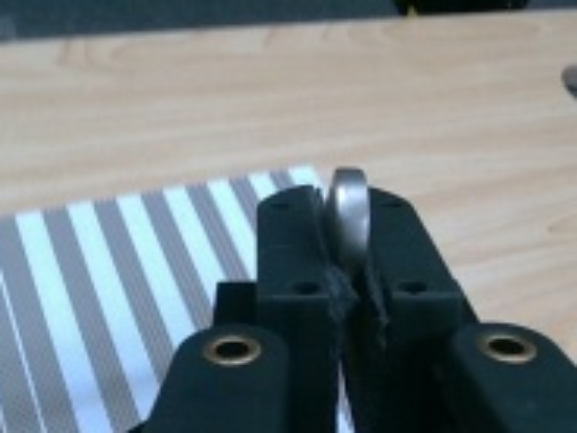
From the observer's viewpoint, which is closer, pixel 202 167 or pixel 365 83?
pixel 202 167

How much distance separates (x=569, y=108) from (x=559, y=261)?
0.143 meters

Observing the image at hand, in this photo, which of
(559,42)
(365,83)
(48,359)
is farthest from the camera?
(559,42)

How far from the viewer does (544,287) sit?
36.1 centimetres

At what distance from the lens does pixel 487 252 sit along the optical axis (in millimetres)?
365

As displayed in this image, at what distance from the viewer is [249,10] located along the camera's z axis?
157.7cm

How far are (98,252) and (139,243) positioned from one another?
1.9 centimetres

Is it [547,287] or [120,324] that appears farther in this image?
[547,287]

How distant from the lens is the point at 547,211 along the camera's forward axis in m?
0.398

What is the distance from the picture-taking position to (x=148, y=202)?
1.072ft

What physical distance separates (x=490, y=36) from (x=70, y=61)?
29.6cm

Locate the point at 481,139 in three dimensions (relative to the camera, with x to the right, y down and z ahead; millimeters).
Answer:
(118, -47, 423)

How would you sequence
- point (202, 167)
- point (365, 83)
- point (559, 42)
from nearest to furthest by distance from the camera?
point (202, 167) < point (365, 83) < point (559, 42)

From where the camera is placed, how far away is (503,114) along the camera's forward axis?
1.462ft

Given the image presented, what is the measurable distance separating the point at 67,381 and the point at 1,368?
2.5 centimetres

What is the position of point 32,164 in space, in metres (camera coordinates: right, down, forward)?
(-0.121, -0.024, 0.324)

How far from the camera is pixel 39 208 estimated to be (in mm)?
310

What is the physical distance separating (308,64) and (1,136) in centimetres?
18.6

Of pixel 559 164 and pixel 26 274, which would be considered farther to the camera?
pixel 559 164

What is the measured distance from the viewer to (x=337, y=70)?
16.87 inches

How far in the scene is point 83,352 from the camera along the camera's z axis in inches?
10.68

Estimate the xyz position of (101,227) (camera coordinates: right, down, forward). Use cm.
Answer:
(-8.5, 0.5, 31.1)

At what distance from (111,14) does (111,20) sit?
1.8cm
